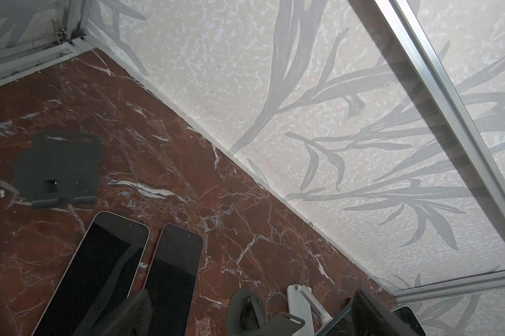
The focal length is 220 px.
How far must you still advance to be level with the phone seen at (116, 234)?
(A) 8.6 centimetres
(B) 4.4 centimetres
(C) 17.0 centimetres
(C) 17.0 centimetres

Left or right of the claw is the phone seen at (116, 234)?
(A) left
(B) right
(A) left

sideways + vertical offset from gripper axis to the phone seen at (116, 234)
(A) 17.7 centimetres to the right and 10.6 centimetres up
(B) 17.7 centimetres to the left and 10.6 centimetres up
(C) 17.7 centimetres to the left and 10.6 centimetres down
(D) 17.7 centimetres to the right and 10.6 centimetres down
(C) 17.7 centimetres to the left and 10.6 centimetres down

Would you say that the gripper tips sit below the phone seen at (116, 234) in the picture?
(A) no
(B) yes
(B) yes

